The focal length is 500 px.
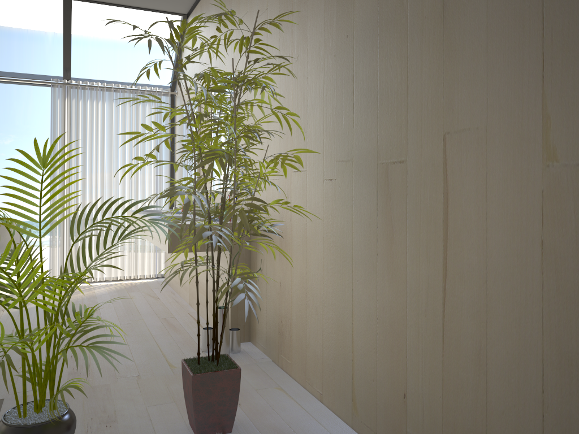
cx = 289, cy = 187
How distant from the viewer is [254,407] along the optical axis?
2272 millimetres

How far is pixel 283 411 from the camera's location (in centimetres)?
223

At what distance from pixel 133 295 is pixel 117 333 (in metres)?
1.27

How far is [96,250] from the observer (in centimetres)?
188

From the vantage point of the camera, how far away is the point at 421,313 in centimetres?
168

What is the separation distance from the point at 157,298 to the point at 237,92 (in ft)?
9.80

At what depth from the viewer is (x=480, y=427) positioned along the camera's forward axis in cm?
143

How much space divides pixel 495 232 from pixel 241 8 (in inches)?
104

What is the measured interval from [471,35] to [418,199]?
1.80ft

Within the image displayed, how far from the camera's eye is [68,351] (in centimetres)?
304

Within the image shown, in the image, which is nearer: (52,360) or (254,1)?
(52,360)

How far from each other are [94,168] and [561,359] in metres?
4.87

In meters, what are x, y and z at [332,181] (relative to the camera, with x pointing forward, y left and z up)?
(2.25, -0.19, 0.03)

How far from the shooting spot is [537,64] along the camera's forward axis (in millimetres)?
1268

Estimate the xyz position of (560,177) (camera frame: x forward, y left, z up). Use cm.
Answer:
(121, -65, 2)

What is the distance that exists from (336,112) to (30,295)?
4.64ft

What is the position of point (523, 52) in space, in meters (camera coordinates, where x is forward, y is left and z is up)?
(1.31, -0.61, 0.35)

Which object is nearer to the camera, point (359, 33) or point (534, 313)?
point (534, 313)

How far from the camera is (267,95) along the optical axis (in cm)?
301

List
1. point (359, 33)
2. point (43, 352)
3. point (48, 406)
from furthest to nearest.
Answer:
1. point (43, 352)
2. point (359, 33)
3. point (48, 406)

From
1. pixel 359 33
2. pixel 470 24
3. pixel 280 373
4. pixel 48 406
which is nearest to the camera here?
pixel 470 24

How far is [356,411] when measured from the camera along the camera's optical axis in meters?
2.05

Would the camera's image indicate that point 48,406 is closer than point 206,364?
Yes
